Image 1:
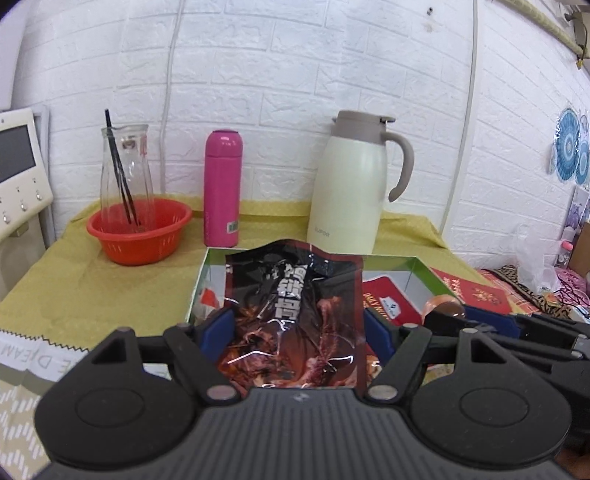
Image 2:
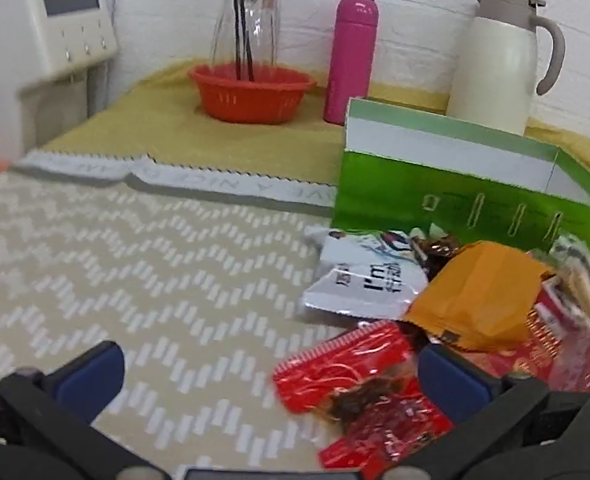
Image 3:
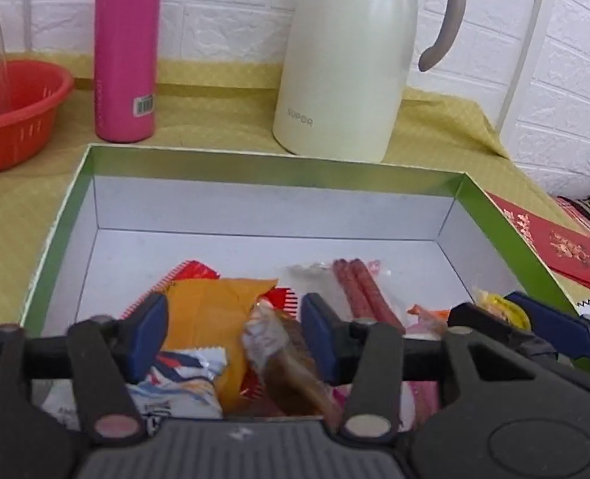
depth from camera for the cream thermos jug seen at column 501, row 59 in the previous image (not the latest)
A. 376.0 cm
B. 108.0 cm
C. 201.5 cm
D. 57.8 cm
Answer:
D
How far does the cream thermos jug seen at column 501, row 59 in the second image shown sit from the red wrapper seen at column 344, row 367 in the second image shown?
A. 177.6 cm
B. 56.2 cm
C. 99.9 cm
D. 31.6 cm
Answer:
B
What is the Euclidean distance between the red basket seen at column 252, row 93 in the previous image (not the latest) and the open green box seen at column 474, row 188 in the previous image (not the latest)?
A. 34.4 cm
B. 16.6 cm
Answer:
A
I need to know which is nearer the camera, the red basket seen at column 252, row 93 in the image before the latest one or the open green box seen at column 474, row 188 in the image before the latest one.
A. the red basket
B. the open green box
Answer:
B
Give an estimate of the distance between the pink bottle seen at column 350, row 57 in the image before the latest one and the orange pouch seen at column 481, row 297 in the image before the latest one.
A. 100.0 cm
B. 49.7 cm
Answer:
B
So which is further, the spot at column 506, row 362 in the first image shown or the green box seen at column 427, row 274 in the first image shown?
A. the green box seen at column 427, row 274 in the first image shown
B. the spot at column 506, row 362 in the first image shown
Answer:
A
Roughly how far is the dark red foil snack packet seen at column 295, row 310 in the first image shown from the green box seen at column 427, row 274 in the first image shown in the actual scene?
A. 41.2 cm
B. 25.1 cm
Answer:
B
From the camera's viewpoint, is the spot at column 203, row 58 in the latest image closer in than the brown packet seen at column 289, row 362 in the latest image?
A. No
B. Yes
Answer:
A
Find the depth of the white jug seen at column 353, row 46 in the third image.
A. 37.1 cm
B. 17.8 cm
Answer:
A
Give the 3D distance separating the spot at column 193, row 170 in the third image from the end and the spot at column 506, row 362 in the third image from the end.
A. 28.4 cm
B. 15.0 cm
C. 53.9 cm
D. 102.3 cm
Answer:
C
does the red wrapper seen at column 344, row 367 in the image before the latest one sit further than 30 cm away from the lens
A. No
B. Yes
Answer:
A
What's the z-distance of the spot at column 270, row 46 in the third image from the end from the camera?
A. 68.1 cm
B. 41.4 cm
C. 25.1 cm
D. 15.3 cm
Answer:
B
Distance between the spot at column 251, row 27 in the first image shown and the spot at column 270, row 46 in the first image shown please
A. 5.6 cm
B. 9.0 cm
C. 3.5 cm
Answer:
A
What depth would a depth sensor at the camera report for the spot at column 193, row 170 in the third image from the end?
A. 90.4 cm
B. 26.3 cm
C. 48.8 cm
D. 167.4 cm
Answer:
C
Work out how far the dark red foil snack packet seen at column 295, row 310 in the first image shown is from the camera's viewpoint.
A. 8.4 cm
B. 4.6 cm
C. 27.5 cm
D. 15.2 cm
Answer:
D
